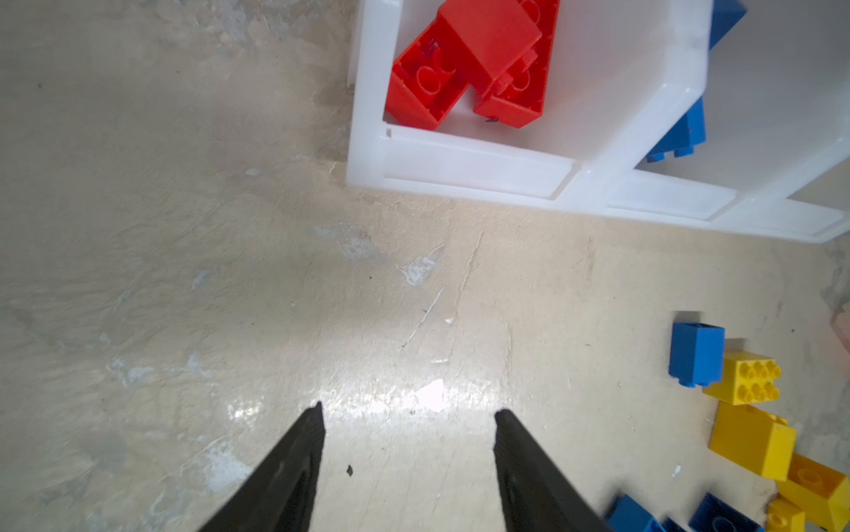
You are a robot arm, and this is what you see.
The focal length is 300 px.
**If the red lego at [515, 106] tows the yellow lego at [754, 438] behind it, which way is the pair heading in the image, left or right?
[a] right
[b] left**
b

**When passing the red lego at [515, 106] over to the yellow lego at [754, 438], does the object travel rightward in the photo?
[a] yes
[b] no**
a

